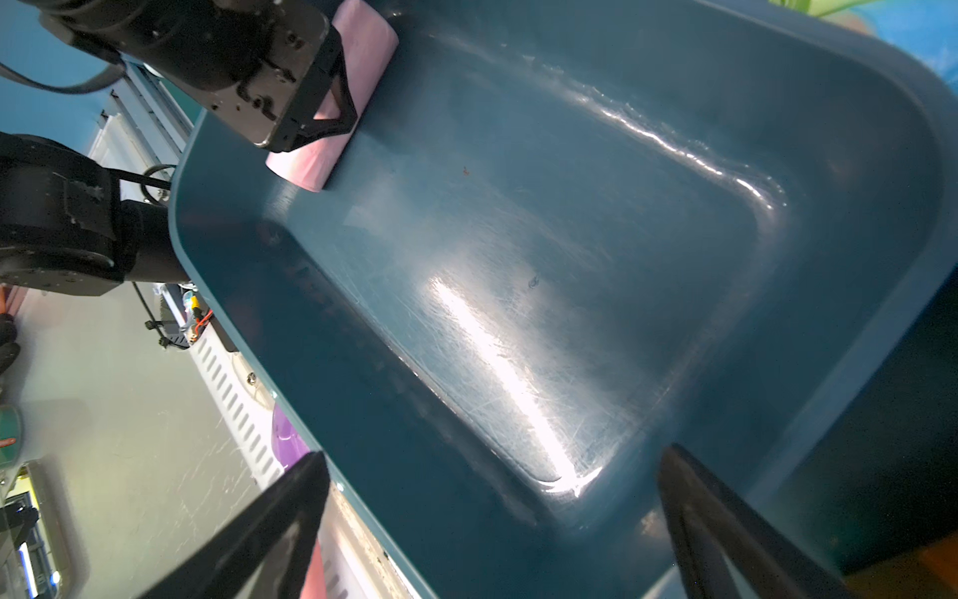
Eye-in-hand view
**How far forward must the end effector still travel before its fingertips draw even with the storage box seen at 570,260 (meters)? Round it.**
Estimated 0.13 m.

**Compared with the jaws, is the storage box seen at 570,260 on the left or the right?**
right

